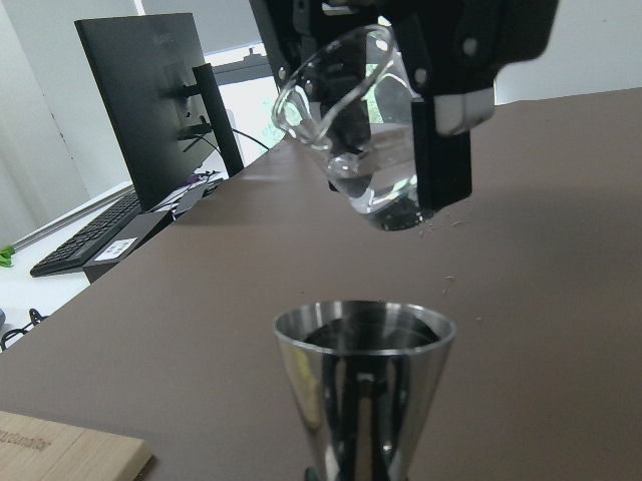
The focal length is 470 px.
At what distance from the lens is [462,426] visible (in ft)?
1.087

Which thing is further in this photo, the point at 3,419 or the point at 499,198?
the point at 499,198

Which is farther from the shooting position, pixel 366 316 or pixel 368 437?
pixel 366 316

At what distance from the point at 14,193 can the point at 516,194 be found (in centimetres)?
237.6

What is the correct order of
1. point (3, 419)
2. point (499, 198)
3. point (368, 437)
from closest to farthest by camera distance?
point (368, 437), point (3, 419), point (499, 198)

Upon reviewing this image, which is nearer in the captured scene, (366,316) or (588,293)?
(366,316)

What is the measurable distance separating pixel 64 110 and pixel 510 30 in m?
2.363

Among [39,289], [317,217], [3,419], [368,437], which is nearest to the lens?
[368,437]

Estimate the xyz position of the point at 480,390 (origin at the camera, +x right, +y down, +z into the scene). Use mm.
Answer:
(122, 112, 356)

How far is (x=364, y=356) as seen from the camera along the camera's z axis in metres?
0.102

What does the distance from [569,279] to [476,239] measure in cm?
12.5

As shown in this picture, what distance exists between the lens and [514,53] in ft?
0.423

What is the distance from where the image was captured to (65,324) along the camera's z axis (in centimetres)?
59.2

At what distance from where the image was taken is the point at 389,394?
0.108 metres

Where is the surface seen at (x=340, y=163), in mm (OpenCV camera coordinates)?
(7, -29, 167)

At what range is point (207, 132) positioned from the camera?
108.9 cm

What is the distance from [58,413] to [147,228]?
556mm

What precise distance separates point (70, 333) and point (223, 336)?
0.706 ft

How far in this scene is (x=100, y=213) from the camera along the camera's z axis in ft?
4.119

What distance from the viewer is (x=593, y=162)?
69.1 cm

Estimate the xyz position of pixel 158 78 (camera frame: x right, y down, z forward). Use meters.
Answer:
(-0.321, -0.325, 0.920)

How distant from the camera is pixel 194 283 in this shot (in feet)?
2.024

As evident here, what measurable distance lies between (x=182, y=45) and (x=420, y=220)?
1.047m
